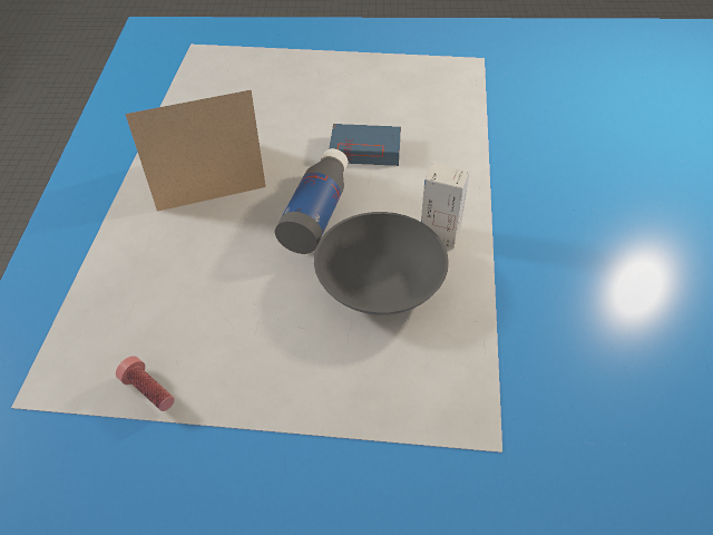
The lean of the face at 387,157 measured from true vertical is 2 degrees.
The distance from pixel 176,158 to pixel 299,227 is 6 in.
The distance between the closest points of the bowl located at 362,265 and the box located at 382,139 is 4 in.
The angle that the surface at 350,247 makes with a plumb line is 51 degrees.
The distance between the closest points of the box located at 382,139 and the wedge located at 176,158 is 3 in.
